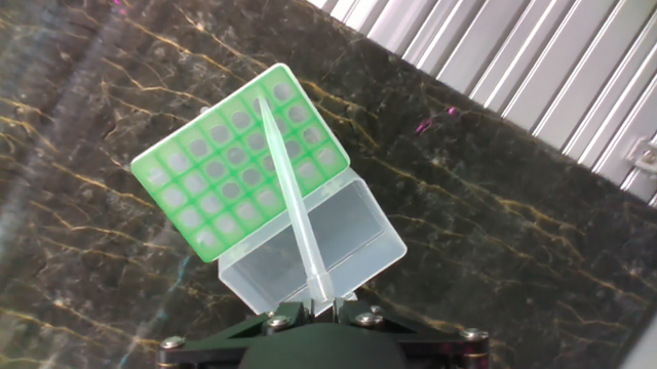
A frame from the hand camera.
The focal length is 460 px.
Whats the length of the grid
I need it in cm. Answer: 12.2 cm
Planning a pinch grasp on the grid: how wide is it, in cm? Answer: 8.3 cm
